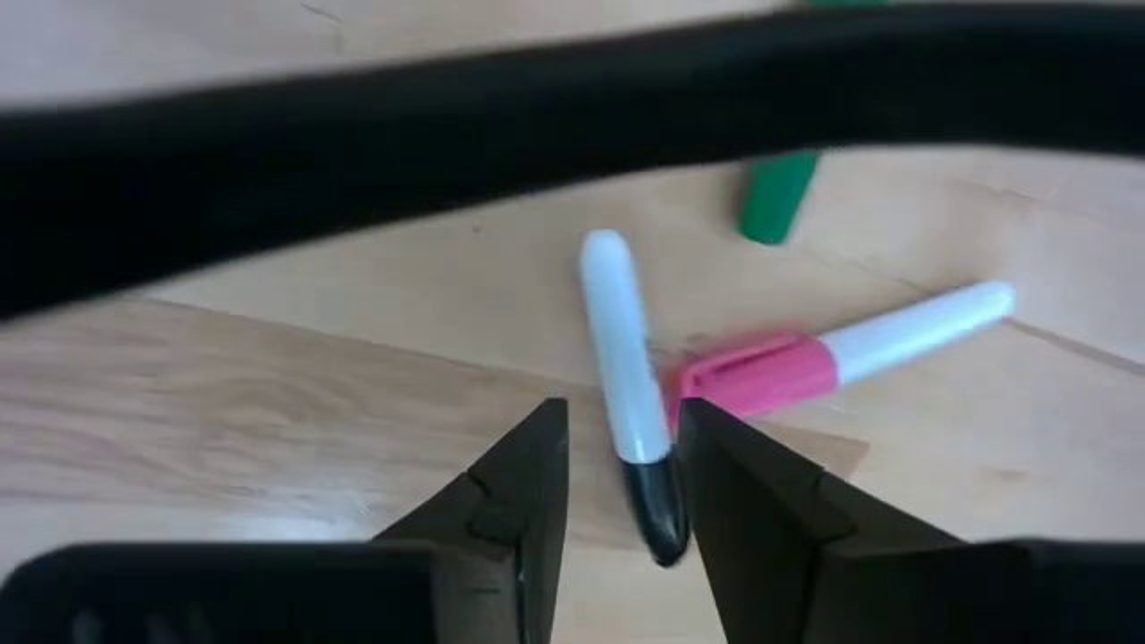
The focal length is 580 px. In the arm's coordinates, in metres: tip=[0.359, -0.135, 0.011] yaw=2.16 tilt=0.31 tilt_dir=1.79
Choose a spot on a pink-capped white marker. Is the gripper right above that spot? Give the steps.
Pink-capped white marker: at (793, 367)
Where the gripper would land: (613, 403)
Offset right in the picture ≈ 0.043 m
Offset up in the picture ≈ 0.001 m
Picture right, in the arm's axes = (cos(yaw), sin(yaw)) = (cos(2.16), sin(2.16)) = (-0.556, 0.831)
Picture up, in the arm's axes = (-sin(yaw), cos(yaw)) = (-0.831, -0.556)
Move = offset right × picture right + offset up × picture up = 0.043 × (-0.556, 0.831) + 0.001 × (-0.831, -0.556) = (-0.025, 0.035) m
Goal = tip + move = (0.359, -0.135) + (-0.025, 0.035) = (0.334, -0.100) m
Distance to move = √((-0.025)² + 0.035²) = 0.043 m
Lined up (within 0.02 m)? 0.043 ≥ 0.02, so no
